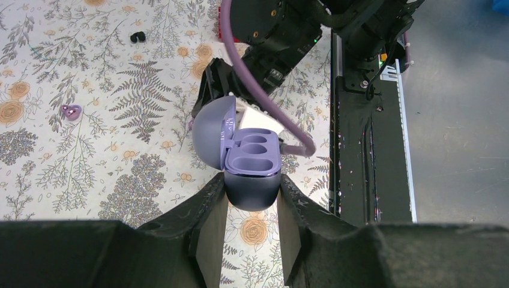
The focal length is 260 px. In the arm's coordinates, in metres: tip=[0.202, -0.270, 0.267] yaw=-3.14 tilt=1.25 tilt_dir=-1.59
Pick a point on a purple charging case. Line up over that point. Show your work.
Purple charging case: at (240, 152)
Going straight down, the gripper lands at: (251, 179)
Offset right in the picture ≈ -0.007 m
Offset up in the picture ≈ 0.006 m
Picture right, in the arm's axes = (cos(yaw), sin(yaw)) = (cos(-3.14), sin(-3.14)) = (-1.000, -0.002)
Picture up, in the arm's axes = (-sin(yaw), cos(yaw)) = (0.002, -1.000)
Move = offset right · picture right + offset up · picture up = -0.007 · (-1.000, -0.002) + 0.006 · (0.002, -1.000) = (0.007, -0.006) m
New position = tip + move = (0.202, -0.270) + (0.007, -0.006) = (0.209, -0.276) m
Distance to move = √(0.007² + (-0.006)²) = 0.009 m
Already lined up (within 0.02 m)? 0.009 < 0.02, so yes
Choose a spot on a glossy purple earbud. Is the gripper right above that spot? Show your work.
Glossy purple earbud: at (71, 111)
Going straight down, the gripper lands at: (251, 179)
Offset right in the picture ≈ -0.271 m
Offset up in the picture ≈ 0.163 m
Picture right, in the arm's axes = (cos(yaw), sin(yaw)) = (cos(-3.14), sin(-3.14)) = (-1.000, -0.002)
Picture up, in the arm's axes = (-sin(yaw), cos(yaw)) = (0.002, -1.000)
Move = offset right · picture right + offset up · picture up = -0.271 · (-1.000, -0.002) + 0.163 · (0.002, -1.000) = (0.271, -0.162) m
New position = tip + move = (0.202, -0.270) + (0.271, -0.162) = (0.473, -0.432) m
Distance to move = √(0.271² + (-0.162)²) = 0.316 m
Lined up (within 0.02 m)? 0.316 ≥ 0.02, so no
